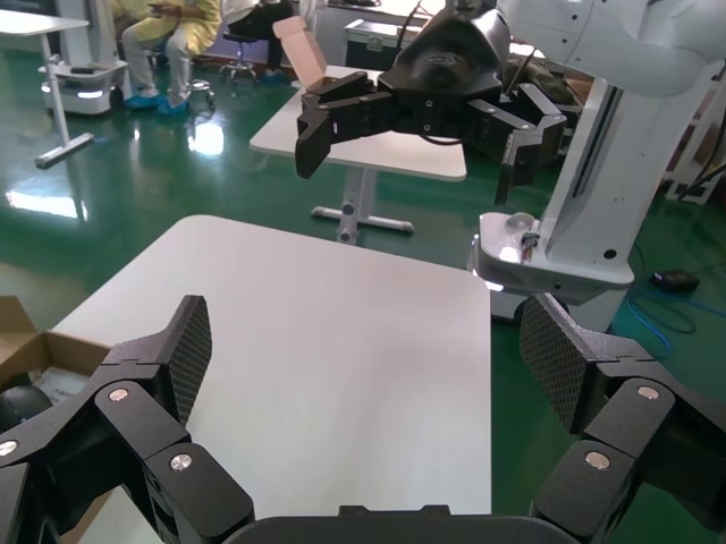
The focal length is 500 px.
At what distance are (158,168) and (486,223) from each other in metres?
1.974

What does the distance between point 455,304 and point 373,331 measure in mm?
163

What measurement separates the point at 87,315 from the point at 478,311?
608 mm

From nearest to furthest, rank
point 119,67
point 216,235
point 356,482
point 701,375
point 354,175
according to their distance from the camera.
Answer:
point 356,482 < point 216,235 < point 354,175 < point 701,375 < point 119,67

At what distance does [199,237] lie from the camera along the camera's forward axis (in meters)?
0.923

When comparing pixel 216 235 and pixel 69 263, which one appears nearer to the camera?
pixel 216 235

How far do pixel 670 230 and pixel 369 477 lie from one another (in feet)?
10.645

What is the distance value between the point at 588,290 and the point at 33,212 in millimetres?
2546

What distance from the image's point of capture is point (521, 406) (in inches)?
69.87

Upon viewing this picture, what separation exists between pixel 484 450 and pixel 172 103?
376.8 centimetres

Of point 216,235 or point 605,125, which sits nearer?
point 216,235

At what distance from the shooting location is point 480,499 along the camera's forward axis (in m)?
0.546

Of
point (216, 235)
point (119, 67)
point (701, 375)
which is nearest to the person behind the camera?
point (216, 235)

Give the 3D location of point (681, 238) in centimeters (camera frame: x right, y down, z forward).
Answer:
(190.7, -20.1, 308.4)

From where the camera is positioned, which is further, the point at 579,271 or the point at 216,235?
the point at 579,271

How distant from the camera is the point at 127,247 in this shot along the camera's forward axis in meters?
2.187

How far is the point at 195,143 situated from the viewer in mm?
3293

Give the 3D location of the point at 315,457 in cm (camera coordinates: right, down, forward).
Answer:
(-5.5, 21.4, 56.4)

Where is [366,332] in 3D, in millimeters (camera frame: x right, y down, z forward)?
(5, 93, 754)

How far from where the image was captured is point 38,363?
22.89 inches

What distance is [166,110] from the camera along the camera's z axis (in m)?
3.742

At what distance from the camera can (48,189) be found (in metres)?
2.552

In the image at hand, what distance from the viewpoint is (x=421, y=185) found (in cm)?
320.4
